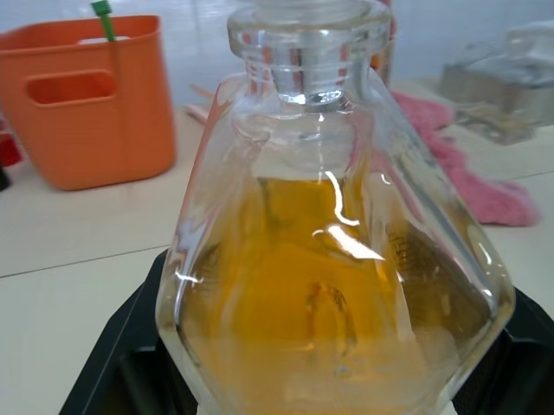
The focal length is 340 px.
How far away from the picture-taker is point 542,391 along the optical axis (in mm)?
61

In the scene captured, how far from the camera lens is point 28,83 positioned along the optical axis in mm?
310

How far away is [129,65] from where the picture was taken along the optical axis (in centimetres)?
32.6

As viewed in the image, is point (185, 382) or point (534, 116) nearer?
point (185, 382)

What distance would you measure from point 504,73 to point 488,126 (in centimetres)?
11.5

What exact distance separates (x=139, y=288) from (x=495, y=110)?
0.49m

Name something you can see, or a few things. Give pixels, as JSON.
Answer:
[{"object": "square bottle", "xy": [333, 258]}]

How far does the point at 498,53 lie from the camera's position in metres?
0.52

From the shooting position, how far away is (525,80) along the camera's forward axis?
1.544 feet

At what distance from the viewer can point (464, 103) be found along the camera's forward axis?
1.615 feet

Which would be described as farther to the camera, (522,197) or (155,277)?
(522,197)

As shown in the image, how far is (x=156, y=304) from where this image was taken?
6.8 centimetres

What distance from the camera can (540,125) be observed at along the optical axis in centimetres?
44.9

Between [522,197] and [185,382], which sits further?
[522,197]

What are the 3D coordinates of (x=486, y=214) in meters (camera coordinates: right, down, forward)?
(0.183, 0.008, 0.286)

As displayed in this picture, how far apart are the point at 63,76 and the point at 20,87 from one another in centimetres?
3.9

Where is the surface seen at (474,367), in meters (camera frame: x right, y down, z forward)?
(0.040, 0.032, 0.066)
